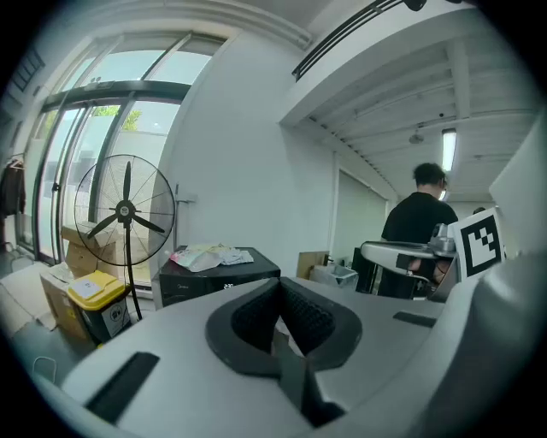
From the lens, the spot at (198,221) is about 108.6 centimeters away.
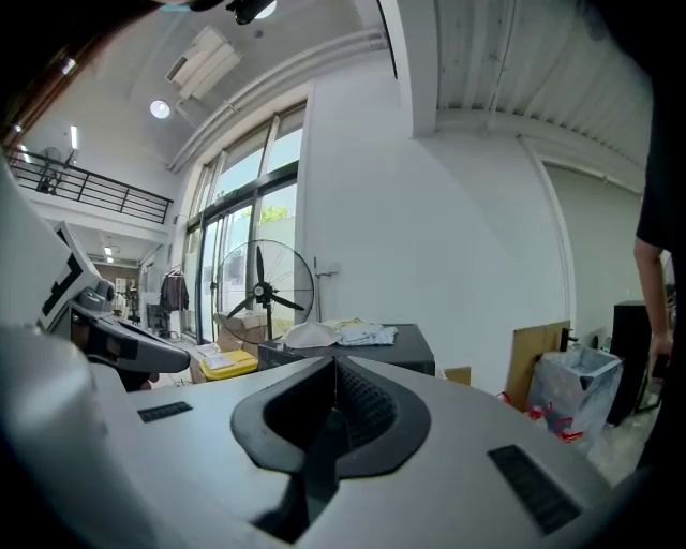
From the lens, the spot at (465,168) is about 95.5 centimeters away.
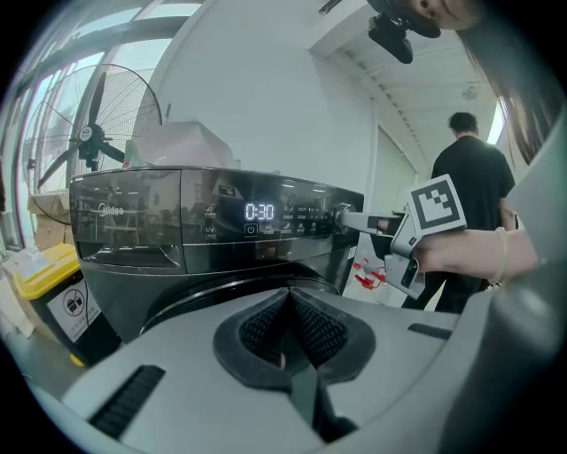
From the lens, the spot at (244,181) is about 15.8 centimeters away.
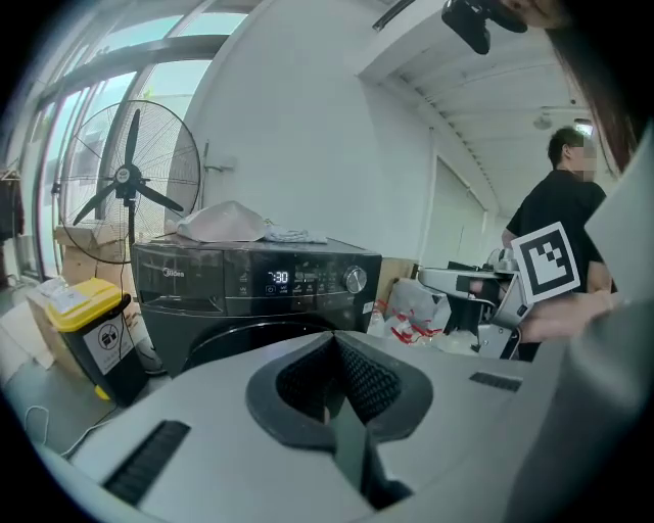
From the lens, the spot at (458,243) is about 259.7 centimeters away.
